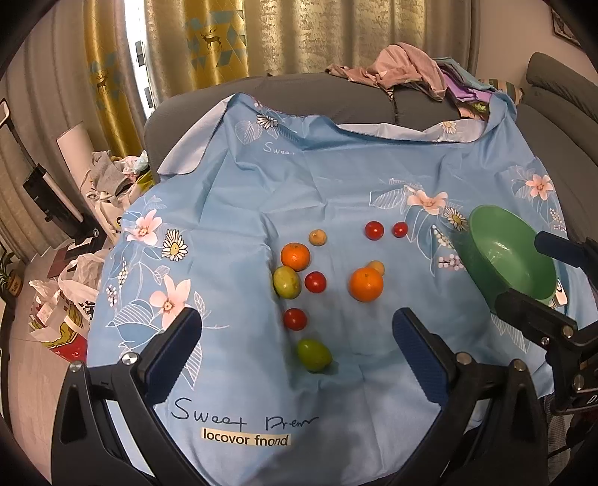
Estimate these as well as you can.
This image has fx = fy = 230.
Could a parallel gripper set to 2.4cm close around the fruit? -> no
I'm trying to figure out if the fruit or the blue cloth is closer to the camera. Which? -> the fruit
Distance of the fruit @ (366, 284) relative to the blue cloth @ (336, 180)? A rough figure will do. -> 27cm
